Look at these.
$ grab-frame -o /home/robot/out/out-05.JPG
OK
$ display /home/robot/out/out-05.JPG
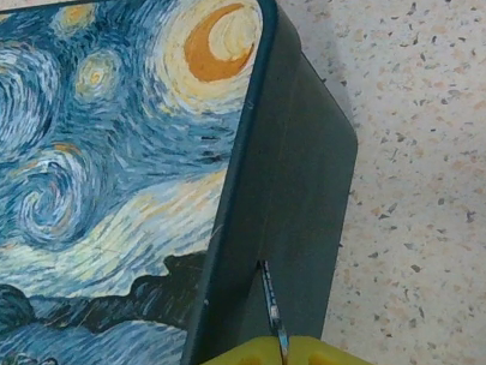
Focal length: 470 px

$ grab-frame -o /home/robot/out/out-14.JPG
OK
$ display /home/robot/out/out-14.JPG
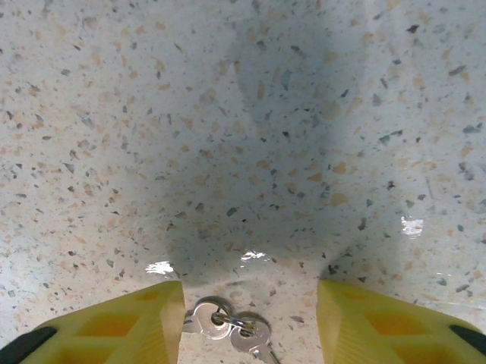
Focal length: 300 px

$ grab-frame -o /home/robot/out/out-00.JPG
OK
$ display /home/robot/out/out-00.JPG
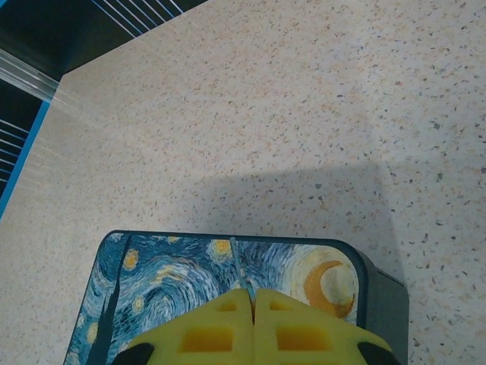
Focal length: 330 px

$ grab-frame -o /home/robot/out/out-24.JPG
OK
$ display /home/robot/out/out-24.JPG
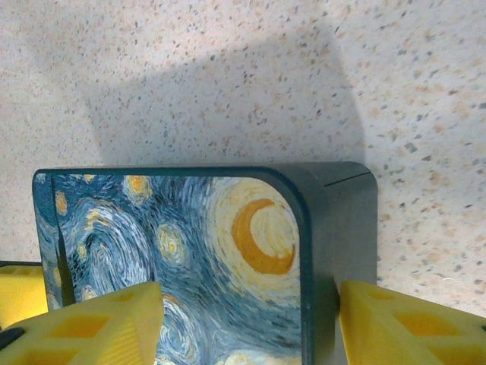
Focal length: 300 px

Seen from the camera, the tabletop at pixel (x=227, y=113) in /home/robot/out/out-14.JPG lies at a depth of 75 mm.
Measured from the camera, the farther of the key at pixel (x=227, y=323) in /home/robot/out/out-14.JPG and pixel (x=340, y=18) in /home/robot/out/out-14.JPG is the key at pixel (x=227, y=323) in /home/robot/out/out-14.JPG.
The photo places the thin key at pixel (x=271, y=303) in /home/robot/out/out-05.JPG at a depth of 99 mm.
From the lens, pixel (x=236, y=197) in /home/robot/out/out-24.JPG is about 79 mm away.
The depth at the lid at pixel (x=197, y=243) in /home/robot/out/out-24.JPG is 90 mm.
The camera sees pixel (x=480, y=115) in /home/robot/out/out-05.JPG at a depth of 147 mm.
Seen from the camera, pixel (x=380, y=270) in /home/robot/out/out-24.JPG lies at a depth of 138 mm.
